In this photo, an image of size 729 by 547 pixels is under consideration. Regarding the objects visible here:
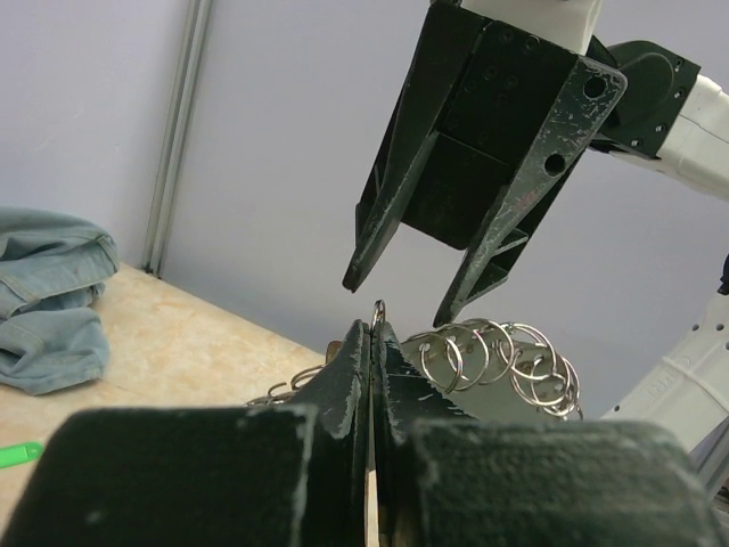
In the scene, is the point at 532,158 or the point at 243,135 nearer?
the point at 532,158

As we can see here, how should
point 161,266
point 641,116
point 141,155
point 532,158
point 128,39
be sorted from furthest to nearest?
point 161,266 > point 141,155 > point 128,39 > point 641,116 > point 532,158

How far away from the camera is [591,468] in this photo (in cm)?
3.1

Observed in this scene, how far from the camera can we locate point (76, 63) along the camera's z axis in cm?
60.4

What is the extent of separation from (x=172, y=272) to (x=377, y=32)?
23.13 inches

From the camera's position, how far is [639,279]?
664mm

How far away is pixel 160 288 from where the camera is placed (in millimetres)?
777

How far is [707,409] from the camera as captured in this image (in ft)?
1.197

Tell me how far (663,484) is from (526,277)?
714 millimetres

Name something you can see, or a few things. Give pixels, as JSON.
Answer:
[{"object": "keyring", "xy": [378, 309]}]

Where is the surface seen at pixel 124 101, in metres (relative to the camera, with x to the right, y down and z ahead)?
(-0.390, -0.274, 0.700)

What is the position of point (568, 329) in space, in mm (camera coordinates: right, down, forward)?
(316, 89, 706)

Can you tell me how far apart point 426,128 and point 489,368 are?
99 millimetres

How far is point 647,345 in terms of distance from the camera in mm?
680

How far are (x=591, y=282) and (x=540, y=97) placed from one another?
57.0 cm

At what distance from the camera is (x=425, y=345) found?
0.153 meters

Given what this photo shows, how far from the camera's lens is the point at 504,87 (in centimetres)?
19.1

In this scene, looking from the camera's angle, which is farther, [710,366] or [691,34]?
[691,34]
